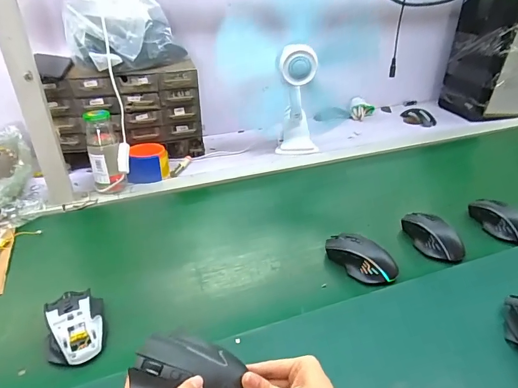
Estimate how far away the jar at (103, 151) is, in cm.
76.3
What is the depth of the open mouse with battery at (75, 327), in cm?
48.8
